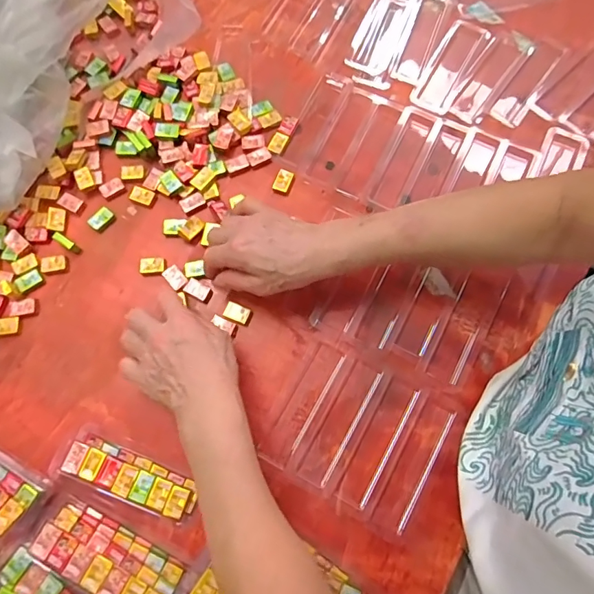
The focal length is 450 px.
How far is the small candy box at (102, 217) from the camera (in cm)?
49.5
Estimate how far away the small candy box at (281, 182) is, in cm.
50.1
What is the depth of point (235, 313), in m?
0.46
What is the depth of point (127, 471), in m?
0.41
